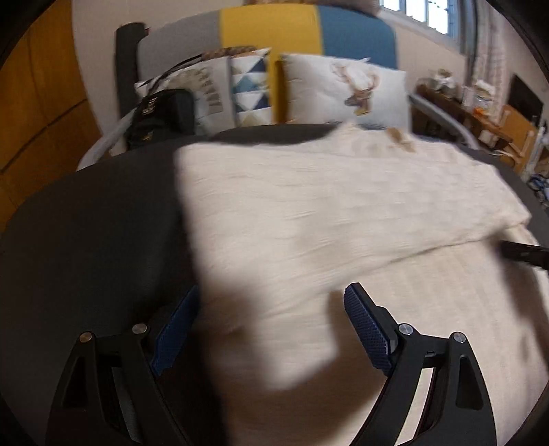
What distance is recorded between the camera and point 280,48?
56.6 cm

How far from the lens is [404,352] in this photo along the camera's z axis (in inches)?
2.02

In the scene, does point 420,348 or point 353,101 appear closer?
point 420,348

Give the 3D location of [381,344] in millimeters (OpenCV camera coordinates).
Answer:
(42, 44, 63)

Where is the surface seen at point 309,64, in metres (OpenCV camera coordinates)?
(0.136, -0.570, 0.560)

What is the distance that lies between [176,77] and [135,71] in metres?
0.39

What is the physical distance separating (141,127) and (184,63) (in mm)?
276

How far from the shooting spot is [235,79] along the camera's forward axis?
0.55 m

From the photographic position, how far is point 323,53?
0.58 meters

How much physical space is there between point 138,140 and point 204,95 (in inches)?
10.58

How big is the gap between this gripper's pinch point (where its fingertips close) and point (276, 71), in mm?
776

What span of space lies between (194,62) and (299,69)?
14.48 inches

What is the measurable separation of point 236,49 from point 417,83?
807 mm

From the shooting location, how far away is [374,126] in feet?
2.06

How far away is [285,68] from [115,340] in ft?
2.69

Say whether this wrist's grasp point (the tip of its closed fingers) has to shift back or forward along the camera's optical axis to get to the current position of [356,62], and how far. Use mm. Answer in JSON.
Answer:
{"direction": "forward", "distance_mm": 435}

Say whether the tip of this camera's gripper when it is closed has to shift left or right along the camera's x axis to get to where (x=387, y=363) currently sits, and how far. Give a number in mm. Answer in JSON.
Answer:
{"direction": "right", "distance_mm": 41}

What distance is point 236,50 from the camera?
1.748ft

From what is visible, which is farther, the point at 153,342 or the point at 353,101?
the point at 353,101

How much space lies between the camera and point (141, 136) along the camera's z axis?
1.837ft

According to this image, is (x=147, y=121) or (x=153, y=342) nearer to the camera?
(x=153, y=342)

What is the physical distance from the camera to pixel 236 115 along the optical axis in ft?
2.06

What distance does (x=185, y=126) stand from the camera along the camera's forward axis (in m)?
0.52

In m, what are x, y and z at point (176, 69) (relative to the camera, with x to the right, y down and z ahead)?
(-0.329, -0.559, 0.529)

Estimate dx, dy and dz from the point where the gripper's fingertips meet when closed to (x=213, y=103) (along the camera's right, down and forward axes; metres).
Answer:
(-0.190, -0.454, 0.468)
